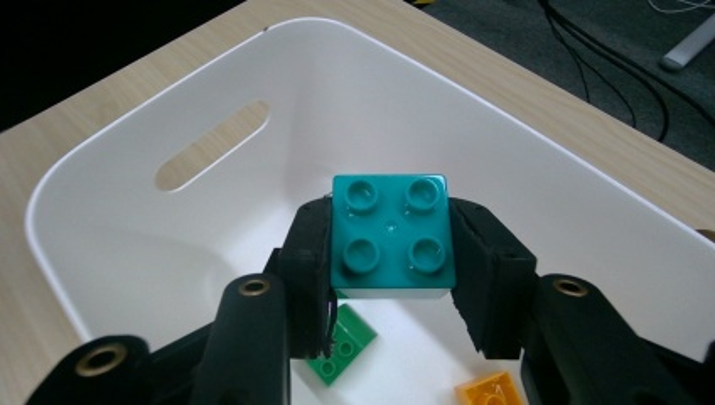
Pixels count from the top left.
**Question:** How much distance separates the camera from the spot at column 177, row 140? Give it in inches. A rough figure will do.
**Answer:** 8 inches.

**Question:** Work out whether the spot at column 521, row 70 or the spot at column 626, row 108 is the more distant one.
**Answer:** The spot at column 626, row 108.

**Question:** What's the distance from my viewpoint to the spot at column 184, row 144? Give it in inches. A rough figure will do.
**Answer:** 8 inches.

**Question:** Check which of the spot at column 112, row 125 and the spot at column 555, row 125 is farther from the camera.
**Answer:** The spot at column 555, row 125.

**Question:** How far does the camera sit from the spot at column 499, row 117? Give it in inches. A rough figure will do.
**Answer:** 7 inches.

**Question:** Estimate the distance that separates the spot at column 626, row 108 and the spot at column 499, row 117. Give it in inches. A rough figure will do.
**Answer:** 53 inches.

